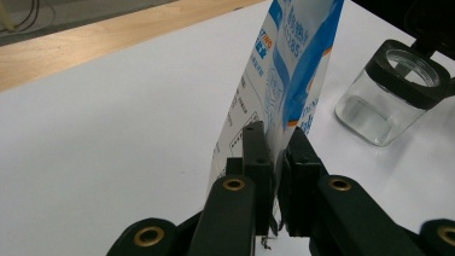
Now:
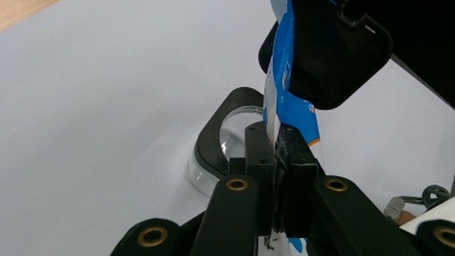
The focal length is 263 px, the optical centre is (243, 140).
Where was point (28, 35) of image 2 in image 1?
[218, 25]
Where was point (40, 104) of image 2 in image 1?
[229, 60]
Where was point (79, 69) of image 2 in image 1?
[250, 45]
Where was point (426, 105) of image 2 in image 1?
out of view
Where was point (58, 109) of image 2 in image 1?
[240, 64]
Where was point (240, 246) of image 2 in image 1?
on the gripper
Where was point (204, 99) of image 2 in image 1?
[335, 75]
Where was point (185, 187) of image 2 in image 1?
[334, 125]
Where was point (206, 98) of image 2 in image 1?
[337, 74]
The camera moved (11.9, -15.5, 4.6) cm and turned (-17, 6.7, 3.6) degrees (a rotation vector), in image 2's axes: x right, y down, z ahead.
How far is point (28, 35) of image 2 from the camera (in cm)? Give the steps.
In image 1: (218, 25)
Lens distortion: small
Without the rotation = (218, 25) rotated by (17, -6.7, -3.6) degrees = (166, -86)
Shift in x = 166 - 28 = 138 px
Pixels from centre = 166 - 243 = -77 px
Depth = (focal length * move right - pixels from centre * move ahead) / shift = (263 * 11.9 - (-77) * 4.6) / 138 = (3129.7 - (-354.2)) / 138 = 3483.9 / 138 = 25.2 cm
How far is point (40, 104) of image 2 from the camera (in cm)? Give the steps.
In image 1: (229, 60)
Lens distortion: small
Without the rotation = (229, 60) rotated by (17, -6.7, -3.6) degrees = (184, -37)
Shift in x = 184 - 40 = 144 px
Pixels from centre = 184 - 243 = -59 px
Depth = (focal length * move right - pixels from centre * move ahead) / shift = (263 * 11.9 - (-59) * 4.6) / 144 = (3129.7 - (-271.4)) / 144 = 3401.1 / 144 = 23.6 cm
